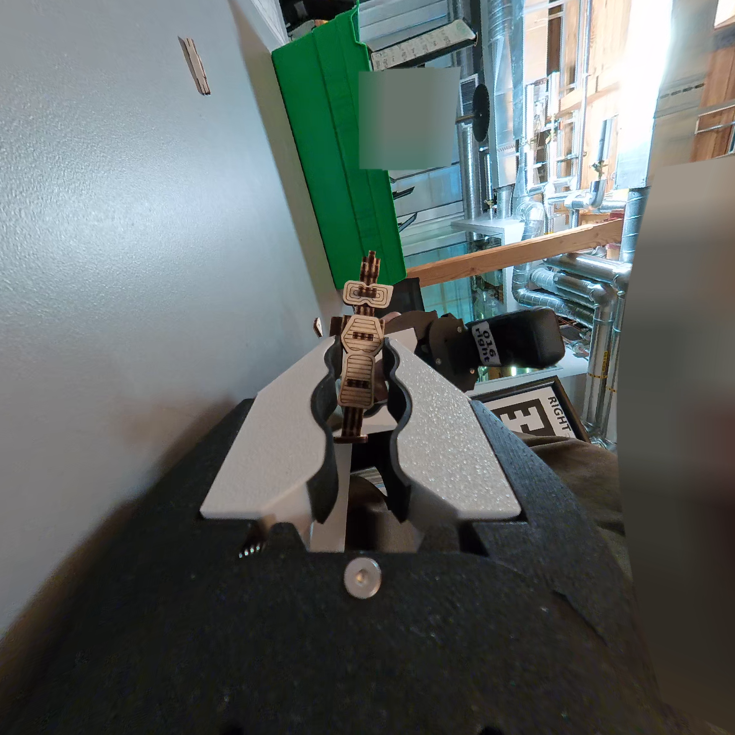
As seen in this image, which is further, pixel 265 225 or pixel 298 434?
pixel 265 225

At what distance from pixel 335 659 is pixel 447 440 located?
51mm

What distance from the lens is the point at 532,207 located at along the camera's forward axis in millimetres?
3630

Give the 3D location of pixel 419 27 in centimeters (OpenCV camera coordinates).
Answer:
(79.4, -516.9, 468.6)

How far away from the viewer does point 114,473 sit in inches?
2.89

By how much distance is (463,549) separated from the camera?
0.209 feet

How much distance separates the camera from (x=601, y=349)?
8.704 feet

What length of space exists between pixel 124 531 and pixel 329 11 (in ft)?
12.241

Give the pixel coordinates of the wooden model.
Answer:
(360, 358)

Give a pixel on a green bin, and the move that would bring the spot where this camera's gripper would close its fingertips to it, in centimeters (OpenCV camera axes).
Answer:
(338, 159), offset (-3.5, -23.7, 22.0)

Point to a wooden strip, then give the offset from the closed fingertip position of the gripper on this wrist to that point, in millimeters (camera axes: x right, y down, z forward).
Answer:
(195, 65), offset (-86, -136, 1)

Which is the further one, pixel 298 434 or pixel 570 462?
pixel 570 462

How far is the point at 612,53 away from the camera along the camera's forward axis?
116.75 inches

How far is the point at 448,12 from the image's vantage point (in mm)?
4657

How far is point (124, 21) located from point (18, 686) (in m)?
0.187

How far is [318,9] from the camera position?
2439 mm

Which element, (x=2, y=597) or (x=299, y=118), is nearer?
(x=2, y=597)

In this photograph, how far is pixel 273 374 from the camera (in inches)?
6.85

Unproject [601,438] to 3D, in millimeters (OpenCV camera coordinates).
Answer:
(2177, 656, 2863)

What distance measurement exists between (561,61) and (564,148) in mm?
843
